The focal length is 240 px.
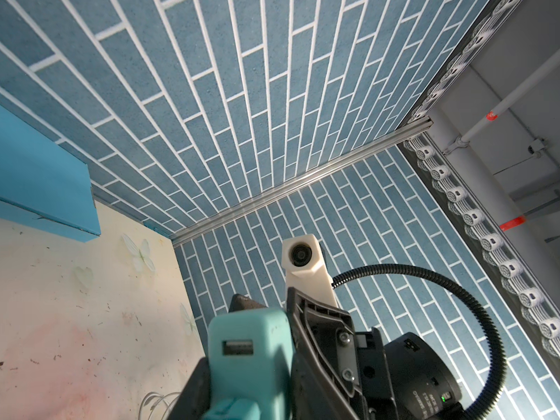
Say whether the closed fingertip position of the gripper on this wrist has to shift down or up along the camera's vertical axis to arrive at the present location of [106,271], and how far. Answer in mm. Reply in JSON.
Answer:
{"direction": "down", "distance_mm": 40}

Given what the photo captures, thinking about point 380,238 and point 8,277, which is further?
point 380,238

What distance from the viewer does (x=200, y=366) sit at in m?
0.079

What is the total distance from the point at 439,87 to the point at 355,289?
56.6 cm

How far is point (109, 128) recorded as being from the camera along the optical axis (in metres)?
0.340

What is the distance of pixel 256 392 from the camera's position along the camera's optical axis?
0.072 metres

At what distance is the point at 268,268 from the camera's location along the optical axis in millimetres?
748

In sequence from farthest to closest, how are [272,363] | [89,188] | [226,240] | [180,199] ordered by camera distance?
[226,240]
[180,199]
[89,188]
[272,363]

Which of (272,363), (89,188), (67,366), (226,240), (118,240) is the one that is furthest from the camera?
(226,240)

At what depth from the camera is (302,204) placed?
0.803 meters

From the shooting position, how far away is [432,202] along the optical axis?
0.803 meters

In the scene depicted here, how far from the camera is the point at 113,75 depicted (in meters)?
0.284

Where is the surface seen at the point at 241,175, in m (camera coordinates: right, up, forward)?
(-0.109, 0.086, 0.642)

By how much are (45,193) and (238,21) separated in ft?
1.038

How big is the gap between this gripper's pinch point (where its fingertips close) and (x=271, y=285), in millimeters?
665

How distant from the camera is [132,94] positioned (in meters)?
0.318

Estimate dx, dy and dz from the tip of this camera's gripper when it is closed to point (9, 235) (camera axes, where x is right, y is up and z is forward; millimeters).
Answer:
(-285, 31, 131)

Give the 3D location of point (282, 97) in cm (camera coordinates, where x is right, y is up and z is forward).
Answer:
(0.2, 20.0, 47.0)

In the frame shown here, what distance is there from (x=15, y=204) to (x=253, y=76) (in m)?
0.354

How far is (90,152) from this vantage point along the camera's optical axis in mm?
355

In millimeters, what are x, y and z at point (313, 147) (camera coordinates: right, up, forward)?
(88, 162, 689)

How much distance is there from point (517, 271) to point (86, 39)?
1034 millimetres

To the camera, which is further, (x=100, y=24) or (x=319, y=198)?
(x=319, y=198)

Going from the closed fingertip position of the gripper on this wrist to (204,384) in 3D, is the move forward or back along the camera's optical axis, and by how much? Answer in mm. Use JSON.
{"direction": "back", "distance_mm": 20}

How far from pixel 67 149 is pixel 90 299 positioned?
217 mm

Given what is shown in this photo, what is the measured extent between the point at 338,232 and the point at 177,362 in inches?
22.09
